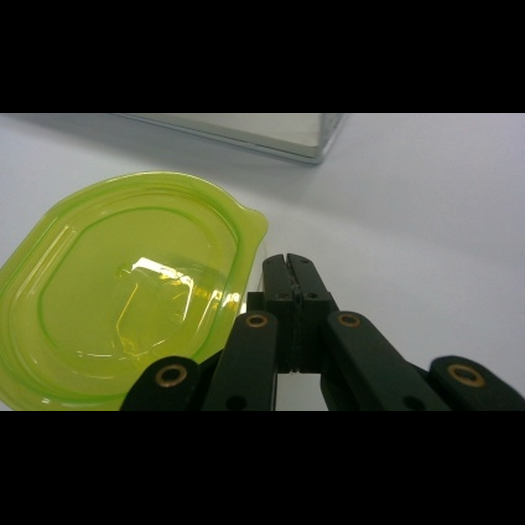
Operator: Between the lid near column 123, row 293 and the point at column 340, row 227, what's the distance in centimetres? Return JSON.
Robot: {"answer_cm": 14.5}
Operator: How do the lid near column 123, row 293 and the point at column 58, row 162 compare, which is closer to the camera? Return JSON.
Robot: {"answer": "lid near column 123, row 293"}
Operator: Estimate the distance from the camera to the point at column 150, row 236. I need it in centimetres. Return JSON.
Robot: {"answer_cm": 18.5}
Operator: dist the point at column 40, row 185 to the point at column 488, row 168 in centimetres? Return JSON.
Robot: {"answer_cm": 35.2}
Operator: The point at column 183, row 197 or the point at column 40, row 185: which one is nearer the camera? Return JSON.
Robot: {"answer": "point at column 183, row 197"}
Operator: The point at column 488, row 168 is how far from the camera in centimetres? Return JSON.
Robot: {"answer_cm": 18.7}
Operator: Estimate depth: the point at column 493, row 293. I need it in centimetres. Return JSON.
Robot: {"answer_cm": 14.6}
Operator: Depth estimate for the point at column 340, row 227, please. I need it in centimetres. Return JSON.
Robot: {"answer_cm": 17.6}
